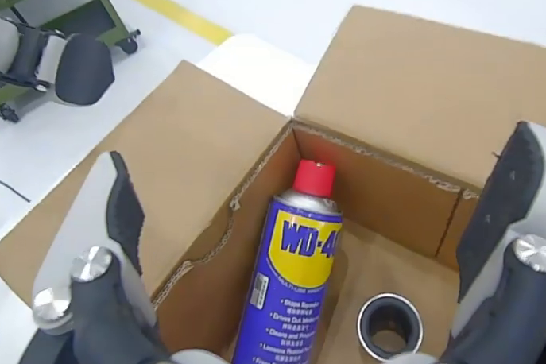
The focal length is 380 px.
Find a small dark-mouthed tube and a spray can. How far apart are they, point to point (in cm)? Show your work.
Small dark-mouthed tube: at (389, 326), depth ~ 31.8 cm
Spray can: at (292, 288), depth ~ 30.4 cm
Difference across the image ~ 9.2 cm
Depth difference = 31.8 - 30.4 = 1.4 cm
Straight-line distance = sqrt(difference across the image**2 + depth difference**2) = sqrt(9.2**2 + 1.4**2) = 9.3 cm
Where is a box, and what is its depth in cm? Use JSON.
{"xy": [523, 103], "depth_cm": 27.2}
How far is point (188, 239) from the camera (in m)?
0.28
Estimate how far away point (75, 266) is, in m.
0.07
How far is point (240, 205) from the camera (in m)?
0.30
